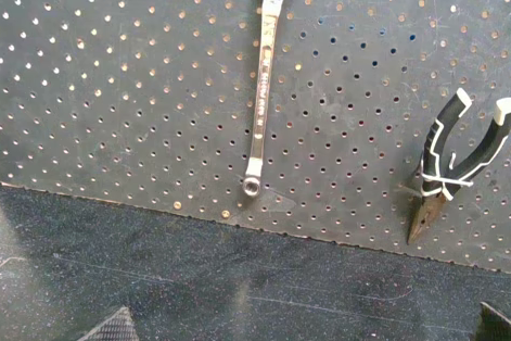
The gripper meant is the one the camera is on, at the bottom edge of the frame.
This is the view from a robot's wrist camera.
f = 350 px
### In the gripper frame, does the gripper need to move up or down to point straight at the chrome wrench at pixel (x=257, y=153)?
Down

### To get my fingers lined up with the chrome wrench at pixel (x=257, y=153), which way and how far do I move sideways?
Left: 5.2 cm

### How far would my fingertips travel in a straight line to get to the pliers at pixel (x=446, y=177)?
25.1 cm

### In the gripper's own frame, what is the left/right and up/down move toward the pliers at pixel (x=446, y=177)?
Right: 11.7 cm and down: 4.7 cm

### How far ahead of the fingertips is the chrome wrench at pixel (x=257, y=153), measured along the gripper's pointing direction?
24.5 cm

